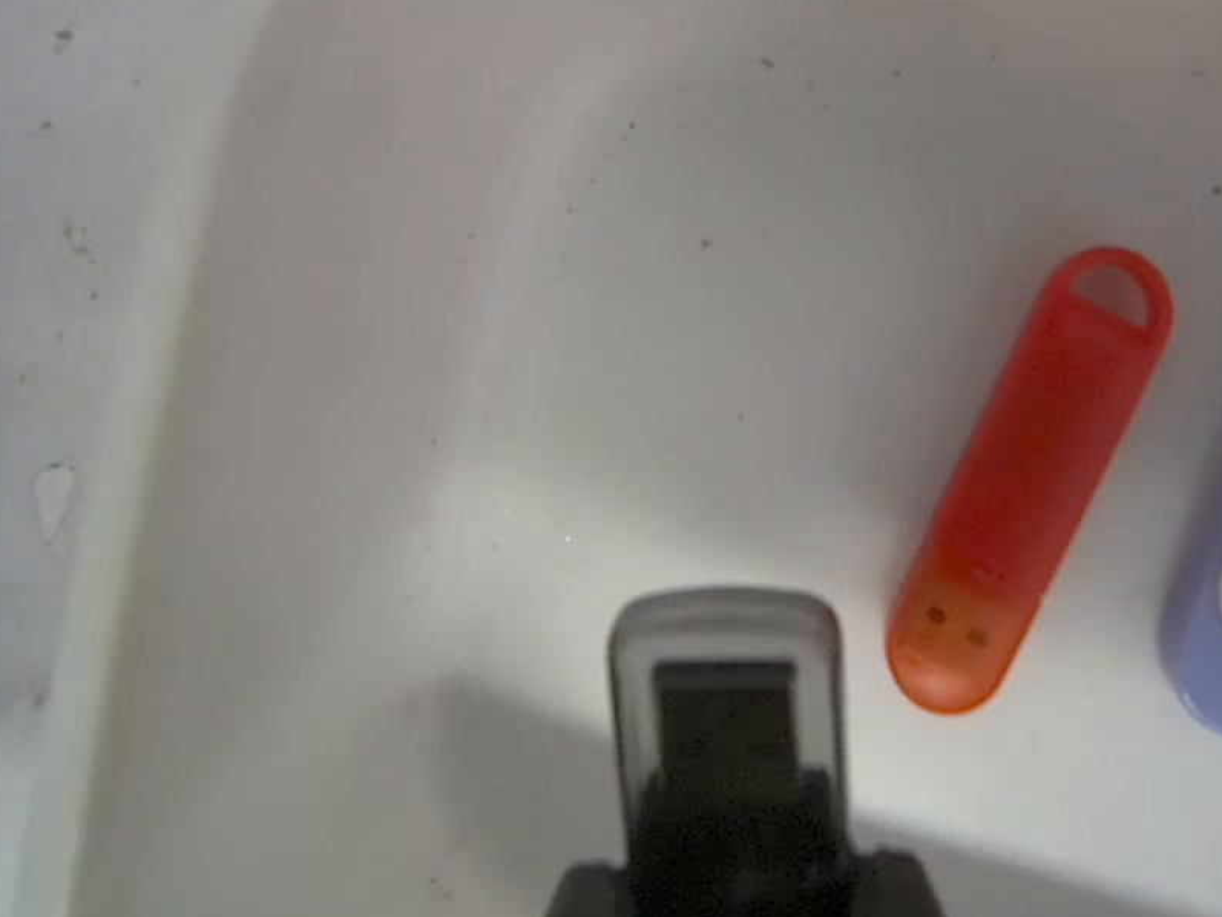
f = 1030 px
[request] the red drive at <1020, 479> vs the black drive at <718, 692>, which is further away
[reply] The red drive.
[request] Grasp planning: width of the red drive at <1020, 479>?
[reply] 1.8 centimetres.
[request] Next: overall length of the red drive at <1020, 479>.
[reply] 6.6 centimetres.
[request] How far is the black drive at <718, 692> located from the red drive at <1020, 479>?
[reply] 7.0 centimetres.
